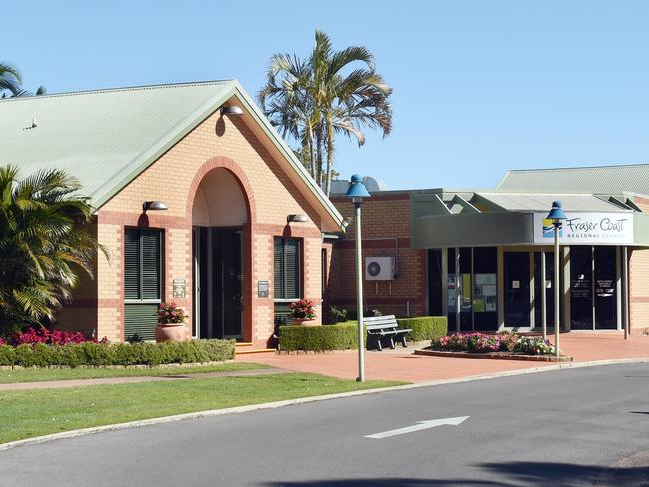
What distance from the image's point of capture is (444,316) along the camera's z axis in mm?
36533

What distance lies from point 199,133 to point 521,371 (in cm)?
995

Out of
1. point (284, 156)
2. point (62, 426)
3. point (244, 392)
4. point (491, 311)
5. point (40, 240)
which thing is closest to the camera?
point (62, 426)

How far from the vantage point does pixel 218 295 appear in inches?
1226

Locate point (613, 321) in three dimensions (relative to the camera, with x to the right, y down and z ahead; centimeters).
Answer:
(982, 265, 3897)

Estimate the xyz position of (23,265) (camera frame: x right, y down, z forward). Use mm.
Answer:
(-6324, 462, 24091)

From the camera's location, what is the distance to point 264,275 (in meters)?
30.5

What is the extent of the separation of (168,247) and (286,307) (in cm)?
491

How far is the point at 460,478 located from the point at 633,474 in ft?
6.41

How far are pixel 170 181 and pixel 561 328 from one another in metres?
16.4

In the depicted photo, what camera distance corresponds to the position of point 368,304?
126 ft

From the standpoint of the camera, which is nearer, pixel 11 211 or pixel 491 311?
pixel 11 211

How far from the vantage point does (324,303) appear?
1517 inches

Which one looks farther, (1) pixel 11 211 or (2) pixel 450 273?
(2) pixel 450 273

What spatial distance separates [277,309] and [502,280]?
373 inches

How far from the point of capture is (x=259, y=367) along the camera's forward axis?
82.7 feet

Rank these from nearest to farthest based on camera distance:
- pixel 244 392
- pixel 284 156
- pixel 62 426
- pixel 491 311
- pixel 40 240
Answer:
pixel 62 426
pixel 244 392
pixel 40 240
pixel 284 156
pixel 491 311

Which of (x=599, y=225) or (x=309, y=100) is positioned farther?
(x=309, y=100)

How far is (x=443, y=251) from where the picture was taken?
37345 mm

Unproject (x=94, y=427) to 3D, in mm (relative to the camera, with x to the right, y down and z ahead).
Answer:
(-2940, 2352, 14655)

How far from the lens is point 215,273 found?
102ft

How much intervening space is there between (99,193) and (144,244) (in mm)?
2514

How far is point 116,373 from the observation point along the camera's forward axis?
75.8ft
